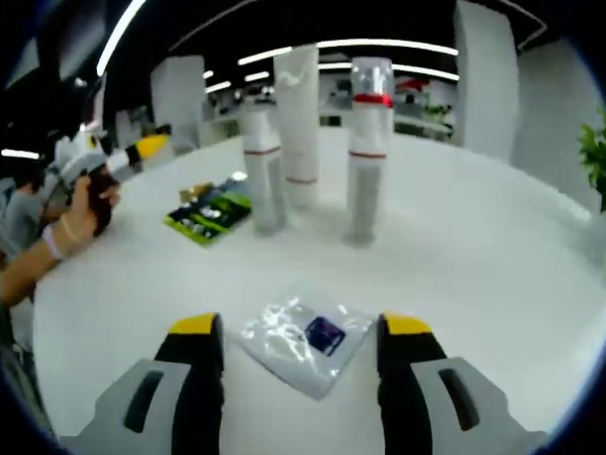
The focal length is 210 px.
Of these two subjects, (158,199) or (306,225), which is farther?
(158,199)

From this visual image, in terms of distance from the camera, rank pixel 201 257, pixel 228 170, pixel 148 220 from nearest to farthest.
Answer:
pixel 201 257 < pixel 148 220 < pixel 228 170

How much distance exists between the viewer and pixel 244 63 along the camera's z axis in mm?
3506

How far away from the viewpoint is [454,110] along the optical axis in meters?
3.116

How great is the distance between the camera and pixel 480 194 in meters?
0.285

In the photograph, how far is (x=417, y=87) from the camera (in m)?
3.284

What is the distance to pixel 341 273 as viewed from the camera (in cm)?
16.3

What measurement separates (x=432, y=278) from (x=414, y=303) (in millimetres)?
35

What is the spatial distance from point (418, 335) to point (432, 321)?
5.4 centimetres

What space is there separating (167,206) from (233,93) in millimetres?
4918

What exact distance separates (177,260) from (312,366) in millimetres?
157

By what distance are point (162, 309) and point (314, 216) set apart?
7.08 inches

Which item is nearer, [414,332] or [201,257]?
[414,332]

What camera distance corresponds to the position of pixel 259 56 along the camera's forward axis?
3.352m

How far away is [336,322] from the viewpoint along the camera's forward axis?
126mm

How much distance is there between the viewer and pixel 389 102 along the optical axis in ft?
0.482

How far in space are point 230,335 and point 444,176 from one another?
17.34 inches

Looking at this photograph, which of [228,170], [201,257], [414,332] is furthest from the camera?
[228,170]

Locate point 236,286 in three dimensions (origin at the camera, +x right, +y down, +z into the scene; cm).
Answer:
(-5.2, 4.6, 15.3)

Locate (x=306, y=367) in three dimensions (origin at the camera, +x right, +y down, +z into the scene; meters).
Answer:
(0.002, 0.080, 0.101)

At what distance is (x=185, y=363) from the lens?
6.2 centimetres

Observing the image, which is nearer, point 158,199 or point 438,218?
point 438,218

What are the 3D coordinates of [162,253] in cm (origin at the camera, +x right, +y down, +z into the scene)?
(-14.8, 2.8, 18.7)
